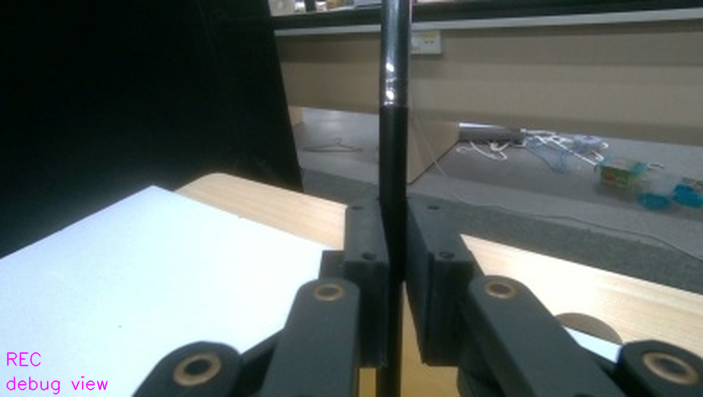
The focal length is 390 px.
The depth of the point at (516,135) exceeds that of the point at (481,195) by one foot.
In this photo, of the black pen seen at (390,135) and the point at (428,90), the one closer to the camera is the black pen seen at (390,135).
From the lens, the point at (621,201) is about five feet away.
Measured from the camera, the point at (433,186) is six feet away.
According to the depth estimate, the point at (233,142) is four feet from the camera.
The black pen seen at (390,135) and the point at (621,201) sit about six feet from each other.
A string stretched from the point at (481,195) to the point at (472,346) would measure five feet.
